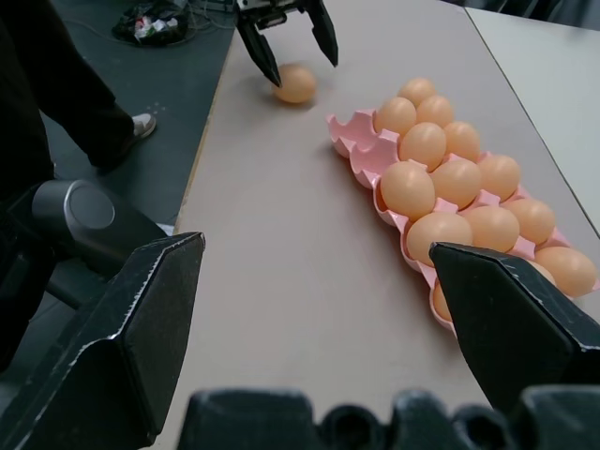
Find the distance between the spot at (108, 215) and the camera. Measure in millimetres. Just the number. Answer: 422
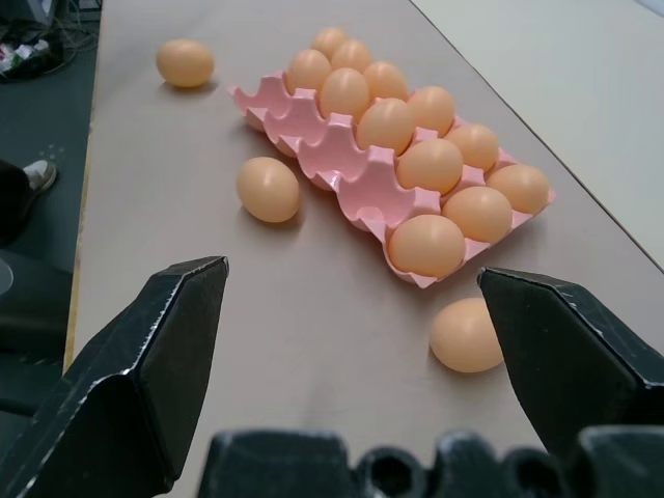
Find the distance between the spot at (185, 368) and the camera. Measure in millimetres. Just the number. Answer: 70
